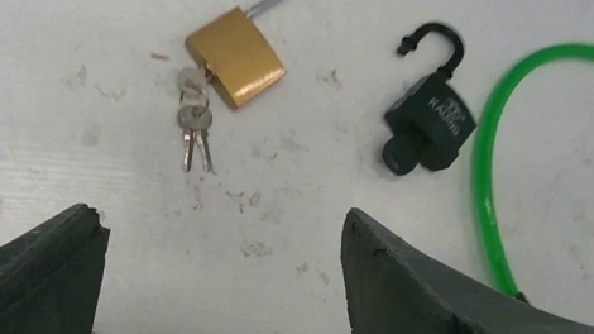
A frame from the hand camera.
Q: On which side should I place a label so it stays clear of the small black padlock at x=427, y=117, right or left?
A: Left
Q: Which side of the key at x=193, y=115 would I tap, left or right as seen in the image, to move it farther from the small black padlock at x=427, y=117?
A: Right
